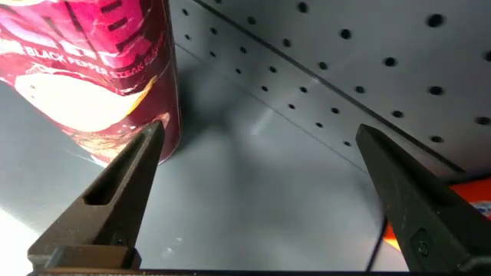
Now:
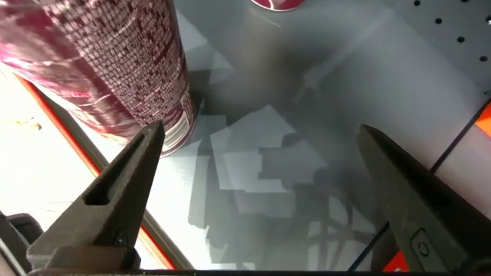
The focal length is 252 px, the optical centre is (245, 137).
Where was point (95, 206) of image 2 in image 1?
on the gripper
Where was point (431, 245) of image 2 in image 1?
on the gripper
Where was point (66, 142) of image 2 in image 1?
out of view
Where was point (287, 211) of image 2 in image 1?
out of view
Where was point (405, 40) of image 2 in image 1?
[289, 160]
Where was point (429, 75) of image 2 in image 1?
[323, 199]
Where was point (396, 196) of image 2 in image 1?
on the gripper
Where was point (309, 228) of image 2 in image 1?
out of view
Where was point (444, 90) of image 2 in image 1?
[343, 215]
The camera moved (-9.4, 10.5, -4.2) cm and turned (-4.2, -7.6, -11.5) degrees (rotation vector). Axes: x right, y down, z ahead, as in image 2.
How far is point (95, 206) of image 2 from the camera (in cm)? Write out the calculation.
In image 1: it moves with the camera, so can't triangulate
Estimated depth ≈ 7.4 cm
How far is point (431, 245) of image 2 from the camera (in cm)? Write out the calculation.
In image 1: it moves with the camera, so can't triangulate
Estimated depth ≈ 7.3 cm
